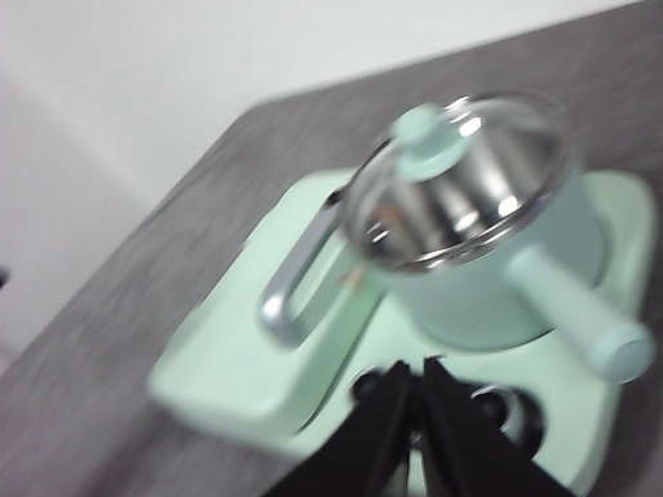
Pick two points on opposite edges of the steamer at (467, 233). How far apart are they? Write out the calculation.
Physical size ≈ 16.8 cm
Edges: (455, 347), (482, 95)
Size in pixels = sqrt((482 - 455)^2 + (347 - 95)^2) = 253 px
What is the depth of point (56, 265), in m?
1.39
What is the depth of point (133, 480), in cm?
52.3
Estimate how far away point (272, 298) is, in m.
0.40
